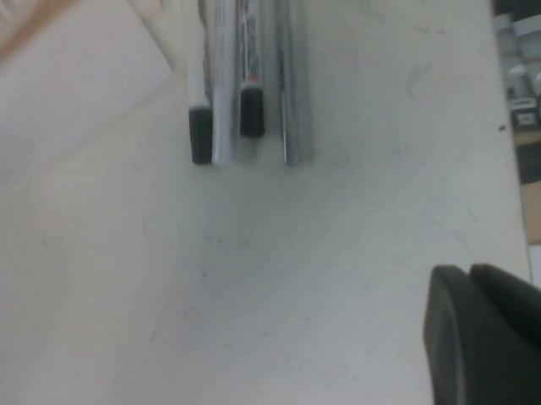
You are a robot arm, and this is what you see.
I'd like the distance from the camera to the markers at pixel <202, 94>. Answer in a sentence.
From the lens, the markers at pixel <202, 94> is about 35.3 cm away.
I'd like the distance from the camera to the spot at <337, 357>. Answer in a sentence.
From the lens, the spot at <337, 357> is about 31.1 cm away.
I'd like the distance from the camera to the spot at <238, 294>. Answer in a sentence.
From the lens, the spot at <238, 294> is about 33.6 cm away.
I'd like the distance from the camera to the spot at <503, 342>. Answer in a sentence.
From the lens, the spot at <503, 342> is about 8.2 cm away.
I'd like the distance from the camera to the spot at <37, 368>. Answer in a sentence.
From the lens, the spot at <37, 368> is about 37.2 cm away.
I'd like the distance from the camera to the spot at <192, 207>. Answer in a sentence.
From the lens, the spot at <192, 207> is about 35.7 cm away.
